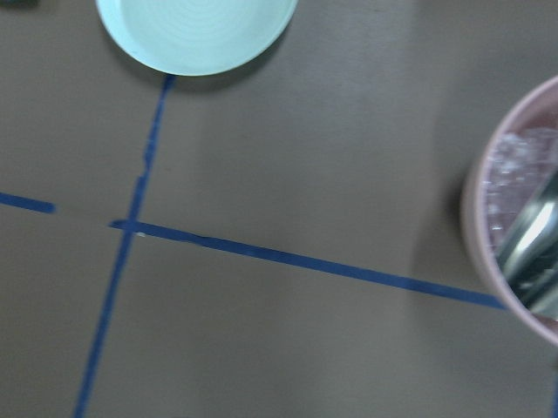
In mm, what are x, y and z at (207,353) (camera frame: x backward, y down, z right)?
(-354, 128, -63)

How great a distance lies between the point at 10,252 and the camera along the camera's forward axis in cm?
36.5

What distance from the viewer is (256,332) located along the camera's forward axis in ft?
1.164

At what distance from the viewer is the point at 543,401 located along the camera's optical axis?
0.345m

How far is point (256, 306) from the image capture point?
1.170ft

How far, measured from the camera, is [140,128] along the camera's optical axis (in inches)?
14.66

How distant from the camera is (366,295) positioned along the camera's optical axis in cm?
35.5

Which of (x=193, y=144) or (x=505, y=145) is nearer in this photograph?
(x=505, y=145)

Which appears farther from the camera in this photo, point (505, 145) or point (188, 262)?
point (188, 262)

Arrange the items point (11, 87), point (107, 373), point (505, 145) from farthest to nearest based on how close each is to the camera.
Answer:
1. point (11, 87)
2. point (107, 373)
3. point (505, 145)

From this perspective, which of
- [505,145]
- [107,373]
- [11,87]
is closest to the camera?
[505,145]

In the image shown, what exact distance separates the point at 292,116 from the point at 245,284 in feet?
0.520

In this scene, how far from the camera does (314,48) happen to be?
37.5cm

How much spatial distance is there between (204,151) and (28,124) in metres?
0.168

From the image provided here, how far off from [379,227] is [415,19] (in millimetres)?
197

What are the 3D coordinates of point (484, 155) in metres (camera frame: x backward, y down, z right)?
(-0.275, -0.036, 0.139)

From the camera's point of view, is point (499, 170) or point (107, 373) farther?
point (107, 373)

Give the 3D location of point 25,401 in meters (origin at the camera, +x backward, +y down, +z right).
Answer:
(-0.354, 0.172, -0.224)

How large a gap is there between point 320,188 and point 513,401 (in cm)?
24.8

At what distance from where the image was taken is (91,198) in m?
0.368

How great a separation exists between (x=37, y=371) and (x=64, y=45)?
300mm

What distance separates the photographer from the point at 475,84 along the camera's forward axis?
36.8cm

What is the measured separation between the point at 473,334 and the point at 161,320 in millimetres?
274
